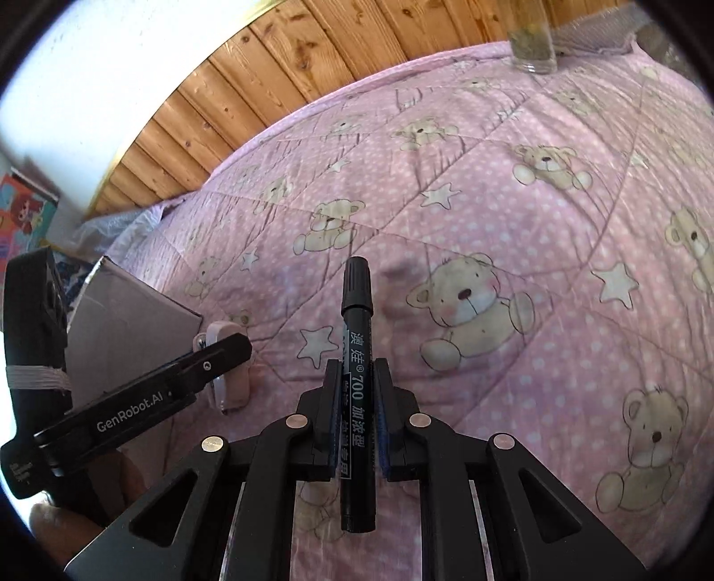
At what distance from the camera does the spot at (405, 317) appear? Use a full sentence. The distance between the lens and the spot at (405, 317) is 14.3 cm.
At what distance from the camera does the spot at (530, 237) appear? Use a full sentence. The distance between the lens and the spot at (530, 237) is 12.7 cm.
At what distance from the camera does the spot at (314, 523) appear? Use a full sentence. The distance between the lens and the spot at (314, 523) is 10.8 cm.
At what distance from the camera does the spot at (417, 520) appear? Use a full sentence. The distance between the lens and the spot at (417, 520) is 9.1 cm.
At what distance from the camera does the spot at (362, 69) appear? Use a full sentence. The distance between the lens and the spot at (362, 69) is 32.2 cm.
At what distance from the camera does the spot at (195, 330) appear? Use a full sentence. The distance between the lens and the spot at (195, 330) is 23.2 cm.
